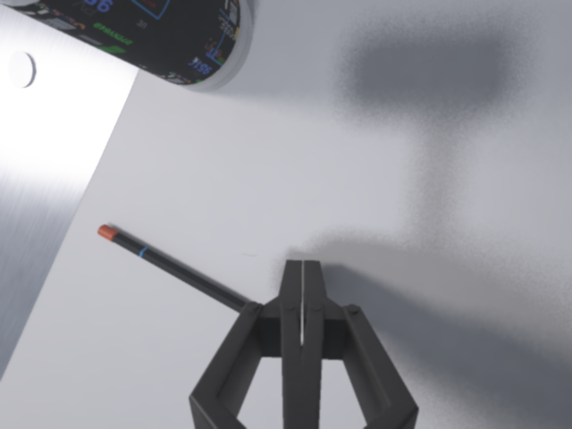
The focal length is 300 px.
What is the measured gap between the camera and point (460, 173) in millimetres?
143

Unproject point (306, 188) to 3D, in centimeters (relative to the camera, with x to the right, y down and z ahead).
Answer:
(1.1, -1.5, 16.5)

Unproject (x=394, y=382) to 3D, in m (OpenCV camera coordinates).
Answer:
(0.033, 0.052, 0.092)

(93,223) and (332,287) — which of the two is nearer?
(332,287)

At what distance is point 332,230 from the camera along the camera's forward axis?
164 millimetres

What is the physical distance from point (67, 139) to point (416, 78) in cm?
22.7

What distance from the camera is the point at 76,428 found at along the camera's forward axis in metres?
0.24

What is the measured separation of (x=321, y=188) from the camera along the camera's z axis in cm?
16.3

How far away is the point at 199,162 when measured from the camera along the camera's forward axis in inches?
7.20

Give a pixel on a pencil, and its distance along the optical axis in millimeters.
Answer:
[172,268], 188 millimeters

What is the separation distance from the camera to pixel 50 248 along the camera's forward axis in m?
0.23

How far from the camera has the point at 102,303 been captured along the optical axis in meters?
0.22

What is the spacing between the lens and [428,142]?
0.477 ft

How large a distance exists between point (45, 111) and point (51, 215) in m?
0.07

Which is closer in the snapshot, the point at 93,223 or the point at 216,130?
the point at 216,130

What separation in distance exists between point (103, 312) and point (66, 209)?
0.08 m

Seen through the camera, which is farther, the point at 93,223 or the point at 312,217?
the point at 93,223

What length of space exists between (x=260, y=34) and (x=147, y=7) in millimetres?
73
